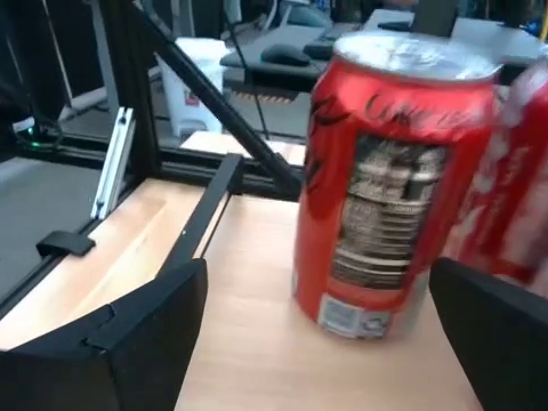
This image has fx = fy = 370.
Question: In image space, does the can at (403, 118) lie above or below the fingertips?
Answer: Above.

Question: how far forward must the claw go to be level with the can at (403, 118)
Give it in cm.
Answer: 1.9 centimetres.

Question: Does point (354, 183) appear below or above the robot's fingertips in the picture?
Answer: Above.

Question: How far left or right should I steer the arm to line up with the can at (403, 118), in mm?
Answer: Right: 24 millimetres.

